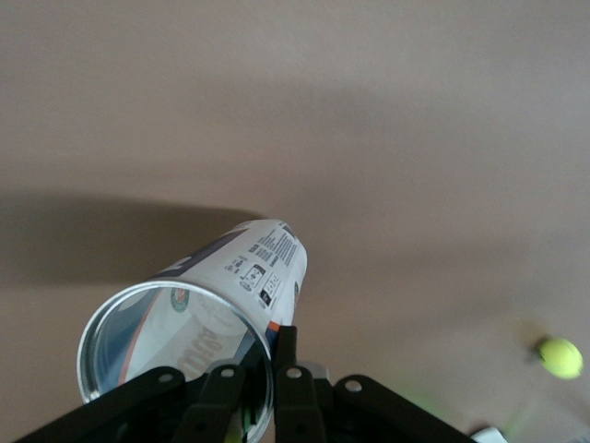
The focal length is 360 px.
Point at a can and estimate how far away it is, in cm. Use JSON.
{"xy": [185, 305], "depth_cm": 20.8}
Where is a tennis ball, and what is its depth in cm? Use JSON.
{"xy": [562, 359], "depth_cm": 65.7}
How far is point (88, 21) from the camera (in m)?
0.23
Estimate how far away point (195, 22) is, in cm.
25.5
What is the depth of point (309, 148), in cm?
33.0
